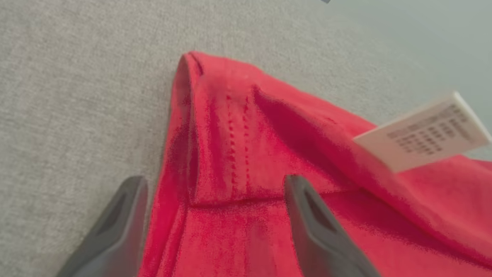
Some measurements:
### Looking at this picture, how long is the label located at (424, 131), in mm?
around 34 mm

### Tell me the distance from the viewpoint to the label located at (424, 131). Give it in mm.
around 104 mm

